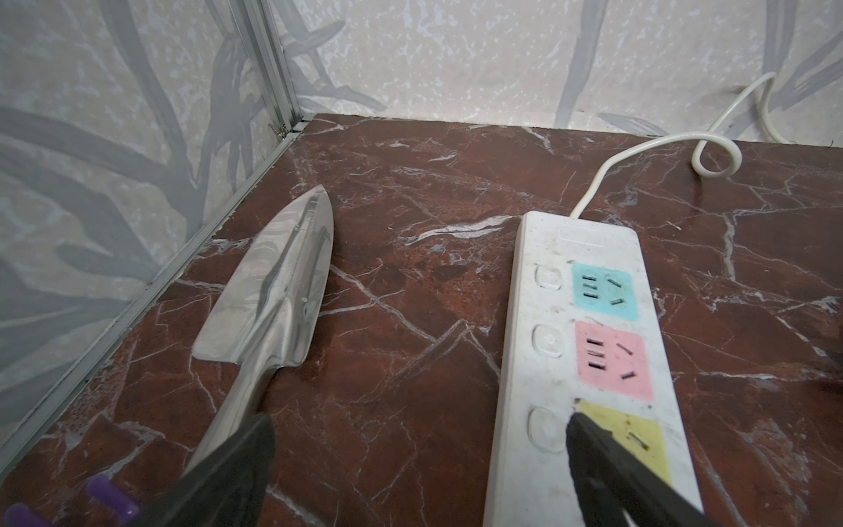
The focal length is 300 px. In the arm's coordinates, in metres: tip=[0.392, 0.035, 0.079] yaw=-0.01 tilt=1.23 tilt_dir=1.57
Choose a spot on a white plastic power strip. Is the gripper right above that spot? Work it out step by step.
White plastic power strip: at (593, 237)
Spot straight below the gripper: (423, 476)
Offset right in the picture ≈ 0.122 m
Offset up in the picture ≈ 0.125 m
Picture right, in the arm's axes = (cos(yaw), sin(yaw)) = (cos(-0.01), sin(-0.01)) = (1.000, -0.010)
Picture up, in the arm's axes = (-sin(yaw), cos(yaw)) = (0.010, 1.000)
Move = offset right × picture right + offset up × picture up = 0.122 × (1.000, -0.010) + 0.125 × (0.010, 1.000) = (0.123, 0.124) m
New position = tip + move = (0.392, 0.035) + (0.123, 0.124) = (0.515, 0.159) m
Distance to move = √(0.123² + 0.124²) = 0.175 m
Lined up (within 0.02 m)? 0.175 ≥ 0.02, so no
